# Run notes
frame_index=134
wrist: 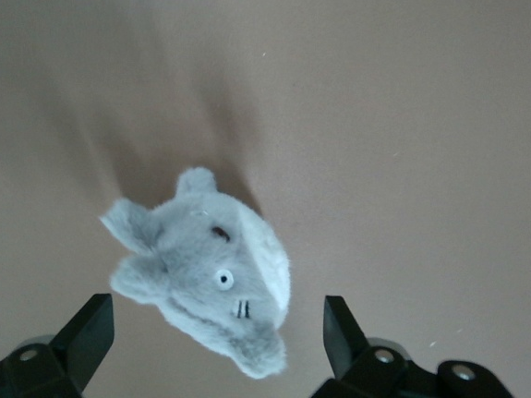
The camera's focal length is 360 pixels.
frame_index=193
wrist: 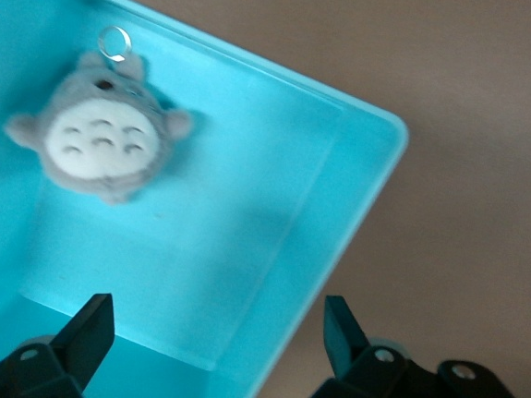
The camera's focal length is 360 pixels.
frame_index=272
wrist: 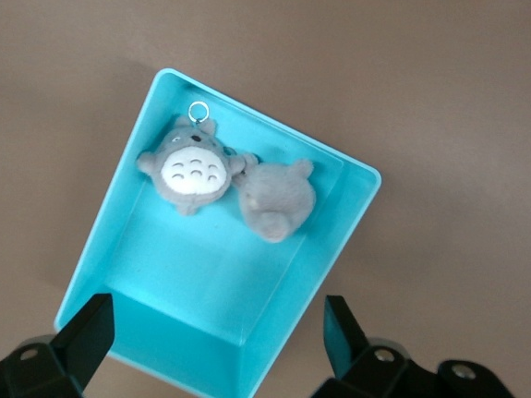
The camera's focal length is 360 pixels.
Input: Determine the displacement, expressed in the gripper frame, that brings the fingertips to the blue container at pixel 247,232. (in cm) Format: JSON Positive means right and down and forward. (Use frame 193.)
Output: {"right_cm": 1.6, "down_cm": -0.1, "forward_cm": 16.1}
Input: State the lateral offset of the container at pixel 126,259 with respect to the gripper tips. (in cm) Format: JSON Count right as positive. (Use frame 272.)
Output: {"right_cm": -14.7}
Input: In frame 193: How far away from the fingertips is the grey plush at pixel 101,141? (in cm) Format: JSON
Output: {"estimate_cm": 13.9}
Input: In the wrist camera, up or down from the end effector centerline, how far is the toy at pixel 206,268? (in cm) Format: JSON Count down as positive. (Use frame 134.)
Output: {"down_cm": -1.9}
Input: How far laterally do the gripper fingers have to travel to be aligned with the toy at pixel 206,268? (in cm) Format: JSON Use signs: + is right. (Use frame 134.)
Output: {"right_cm": -0.6}
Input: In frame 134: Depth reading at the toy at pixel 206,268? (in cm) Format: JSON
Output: {"estimate_cm": 17.2}
